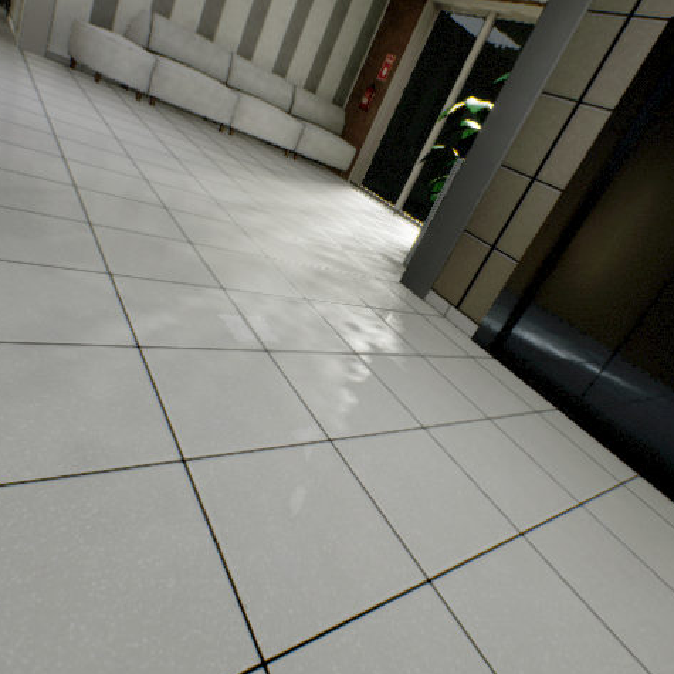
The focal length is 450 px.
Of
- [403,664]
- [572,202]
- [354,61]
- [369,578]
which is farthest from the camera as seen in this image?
[354,61]

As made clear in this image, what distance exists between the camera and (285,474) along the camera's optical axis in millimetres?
1322

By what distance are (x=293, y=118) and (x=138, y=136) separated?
378 cm

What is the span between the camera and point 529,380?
9.46 feet

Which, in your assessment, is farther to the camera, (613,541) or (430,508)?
(613,541)

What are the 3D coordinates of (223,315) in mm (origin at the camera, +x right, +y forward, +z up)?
(-484, 1947, 98)

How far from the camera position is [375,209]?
6697 millimetres

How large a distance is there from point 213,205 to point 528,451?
8.57ft

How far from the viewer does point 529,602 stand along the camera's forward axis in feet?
4.30

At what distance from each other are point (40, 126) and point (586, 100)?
11.9 ft

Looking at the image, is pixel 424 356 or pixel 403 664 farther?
pixel 424 356

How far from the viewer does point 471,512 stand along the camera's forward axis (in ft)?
5.04

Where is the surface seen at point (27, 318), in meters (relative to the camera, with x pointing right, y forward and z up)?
(-0.95, 1.41, 0.06)

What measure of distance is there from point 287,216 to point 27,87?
8.63 feet

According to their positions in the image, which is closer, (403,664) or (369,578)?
(403,664)

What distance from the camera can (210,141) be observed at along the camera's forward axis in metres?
5.67

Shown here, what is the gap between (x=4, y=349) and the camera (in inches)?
49.8

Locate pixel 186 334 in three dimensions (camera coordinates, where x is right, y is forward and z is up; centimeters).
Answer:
(-56, 171, 2)

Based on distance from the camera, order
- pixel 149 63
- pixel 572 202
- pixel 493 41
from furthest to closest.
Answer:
pixel 493 41 → pixel 149 63 → pixel 572 202

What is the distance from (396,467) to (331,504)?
35 cm

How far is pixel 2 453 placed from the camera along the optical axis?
1.01 meters

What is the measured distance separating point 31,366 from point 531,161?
2941 millimetres

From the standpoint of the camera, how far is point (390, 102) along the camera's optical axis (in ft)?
25.2
